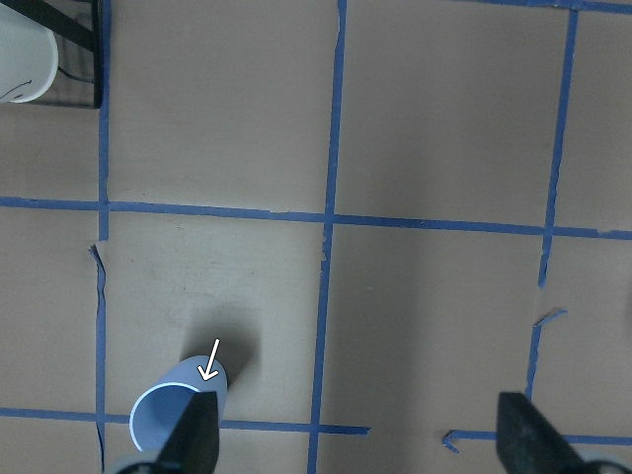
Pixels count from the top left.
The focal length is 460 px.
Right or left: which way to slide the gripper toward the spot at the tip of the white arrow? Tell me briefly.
Should be left.

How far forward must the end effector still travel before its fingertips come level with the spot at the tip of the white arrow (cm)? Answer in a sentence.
It's 26.6 cm.

